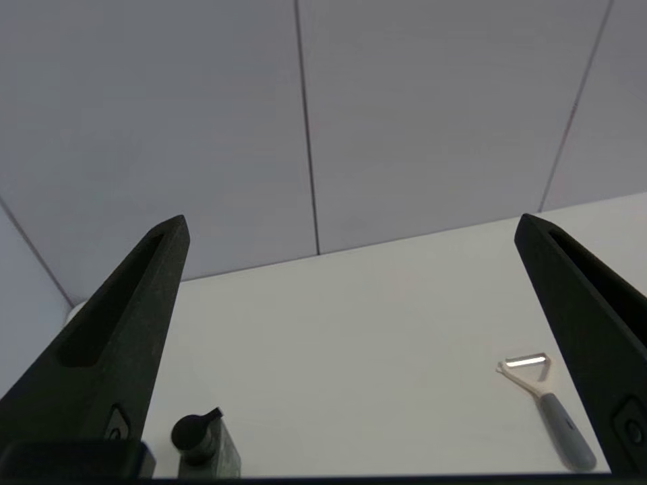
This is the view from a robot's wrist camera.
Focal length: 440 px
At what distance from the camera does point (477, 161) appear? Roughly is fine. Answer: The depth is 67 cm.
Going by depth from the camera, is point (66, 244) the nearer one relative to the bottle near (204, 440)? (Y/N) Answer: N
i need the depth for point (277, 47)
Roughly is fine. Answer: The camera is 50 cm from point (277, 47).
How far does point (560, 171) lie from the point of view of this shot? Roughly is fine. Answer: Looks like 72 cm.
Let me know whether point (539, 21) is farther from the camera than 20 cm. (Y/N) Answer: Y
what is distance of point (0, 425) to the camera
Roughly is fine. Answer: 6 cm from the camera.
